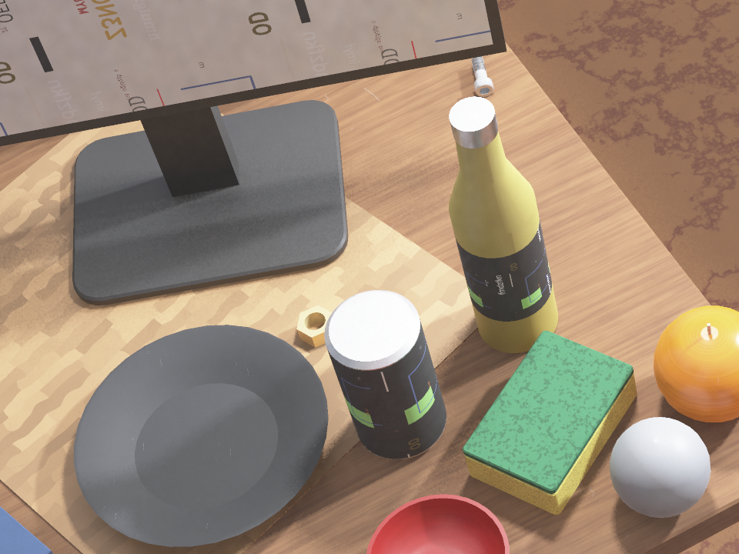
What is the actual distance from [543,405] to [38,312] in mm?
425

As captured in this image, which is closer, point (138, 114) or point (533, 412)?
point (533, 412)

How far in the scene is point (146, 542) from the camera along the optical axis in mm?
1427

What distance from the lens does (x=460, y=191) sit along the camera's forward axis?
4.513ft

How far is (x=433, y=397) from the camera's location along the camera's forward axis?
142.2 centimetres

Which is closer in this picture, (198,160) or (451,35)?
(451,35)

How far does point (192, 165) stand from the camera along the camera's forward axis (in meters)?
1.60

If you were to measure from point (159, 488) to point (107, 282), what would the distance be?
0.20m

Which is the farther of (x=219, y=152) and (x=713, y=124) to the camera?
(x=713, y=124)

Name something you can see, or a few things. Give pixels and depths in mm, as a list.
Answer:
- plate (201, 435): 1494 mm
- ball (660, 467): 1340 mm

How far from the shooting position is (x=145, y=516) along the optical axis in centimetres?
145.1

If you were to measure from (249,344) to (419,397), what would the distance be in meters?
0.17

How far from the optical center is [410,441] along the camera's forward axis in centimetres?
143.3

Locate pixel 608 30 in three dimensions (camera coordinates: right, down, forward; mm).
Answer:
(328, -339, 2806)

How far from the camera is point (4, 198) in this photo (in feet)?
5.51

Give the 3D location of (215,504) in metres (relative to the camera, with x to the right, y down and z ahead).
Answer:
(-0.109, 0.162, 1.456)

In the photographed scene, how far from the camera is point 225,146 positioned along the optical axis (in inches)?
62.59

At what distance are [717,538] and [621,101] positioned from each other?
678 millimetres
